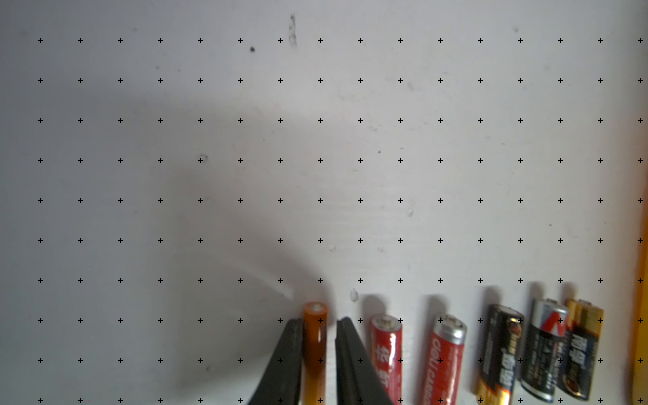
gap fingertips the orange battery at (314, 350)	0.9 centimeters
